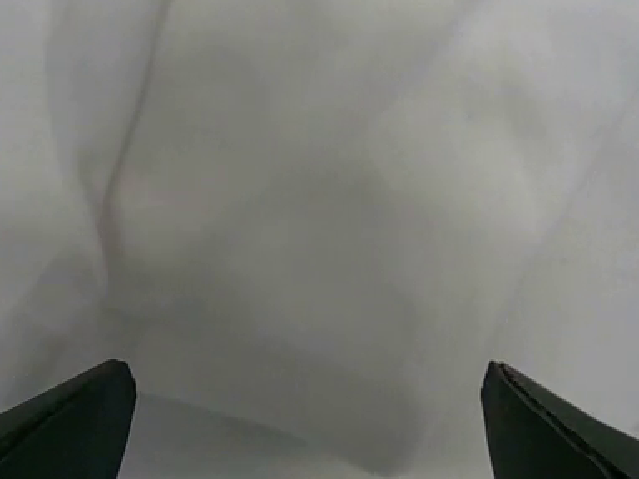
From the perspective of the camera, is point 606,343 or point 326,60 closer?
point 326,60

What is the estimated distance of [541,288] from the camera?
0.192 meters

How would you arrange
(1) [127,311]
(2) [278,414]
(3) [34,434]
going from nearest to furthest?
(3) [34,434] < (1) [127,311] < (2) [278,414]

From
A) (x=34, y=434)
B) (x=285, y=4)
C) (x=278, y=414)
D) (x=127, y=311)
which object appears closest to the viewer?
(x=34, y=434)

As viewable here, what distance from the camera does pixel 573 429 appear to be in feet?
0.329

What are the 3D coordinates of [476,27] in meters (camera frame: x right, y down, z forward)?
(0.038, -0.050, 0.160)

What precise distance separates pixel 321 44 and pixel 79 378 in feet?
0.306

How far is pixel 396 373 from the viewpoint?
7.91 inches

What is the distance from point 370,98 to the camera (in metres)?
0.165

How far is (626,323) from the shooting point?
20.1 centimetres

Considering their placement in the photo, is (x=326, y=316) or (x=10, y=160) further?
(x=326, y=316)

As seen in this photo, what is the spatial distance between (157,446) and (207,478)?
0.021 metres

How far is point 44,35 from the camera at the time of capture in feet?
0.503

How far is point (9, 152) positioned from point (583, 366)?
0.585ft

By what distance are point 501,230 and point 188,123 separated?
89 mm

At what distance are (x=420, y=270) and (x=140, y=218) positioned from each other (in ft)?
0.256

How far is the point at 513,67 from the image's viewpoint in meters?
0.165

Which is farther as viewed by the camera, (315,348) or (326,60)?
(315,348)

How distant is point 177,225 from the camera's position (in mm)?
175

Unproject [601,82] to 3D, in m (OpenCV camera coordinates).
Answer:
(0.072, -0.040, 0.168)

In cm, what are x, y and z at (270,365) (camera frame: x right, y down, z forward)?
(-1.5, 3.8, 19.5)

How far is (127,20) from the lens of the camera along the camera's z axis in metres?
0.153

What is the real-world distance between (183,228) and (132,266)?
0.060ft
